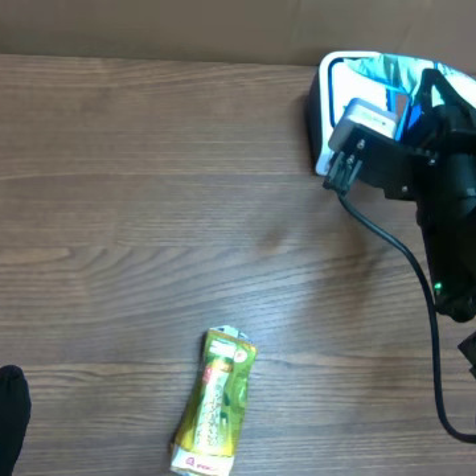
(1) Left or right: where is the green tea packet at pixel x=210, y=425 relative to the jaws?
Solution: Left.
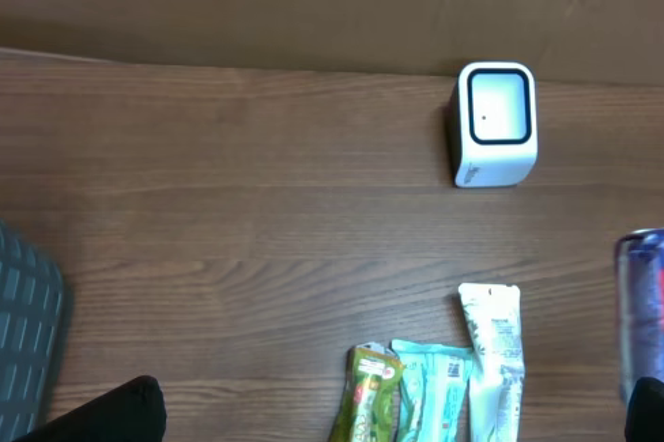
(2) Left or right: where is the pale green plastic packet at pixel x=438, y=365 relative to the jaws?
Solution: Right.
